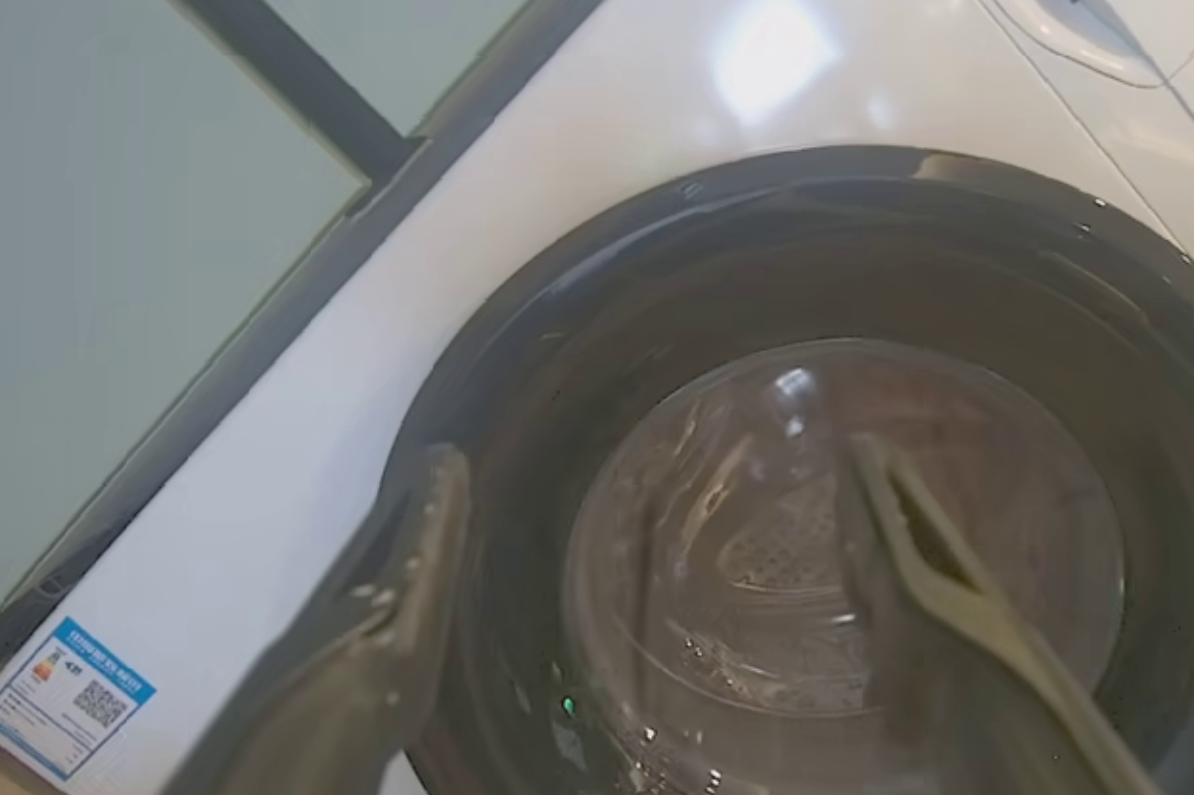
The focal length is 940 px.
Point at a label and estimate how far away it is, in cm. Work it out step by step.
Pixel: (69, 696)
Opposite edges: (23, 664), (107, 739)
Span in the image = sqrt((107 - 23)^2 + (739 - 664)^2) = 113 px
Real span: about 6.7 cm
Distance = focal length * real span / span in the image = 940 * 6.7 / 113 = 55.7 cm
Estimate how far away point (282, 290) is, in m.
0.469
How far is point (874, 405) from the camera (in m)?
0.474
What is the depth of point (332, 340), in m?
0.470
